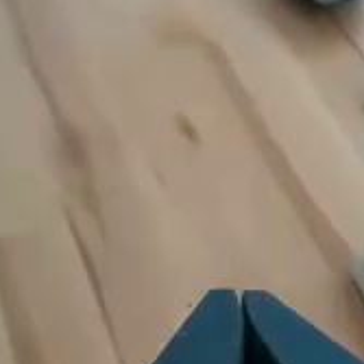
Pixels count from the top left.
Can you tell how far the spot at <360, 308> is from the camera?
a: 14 in
b: 5 in
c: 24 in
d: 8 in
a: 14 in
Can you tell how far the spot at <310, 129> is from the camera?
a: 40 in
b: 17 in
c: 26 in
b: 17 in
Based on this photo, what's the distance between the spot at <360, 308> and the spot at <203, 105>?
a: 4 in
b: 6 in
b: 6 in
Find the depth of the spot at <288, 90>.
a: 37 in
b: 18 in
b: 18 in
Straight-line distance, the spot at <186, 92> to the spot at <44, 258>?
a: 6 in
b: 4 in
a: 6 in
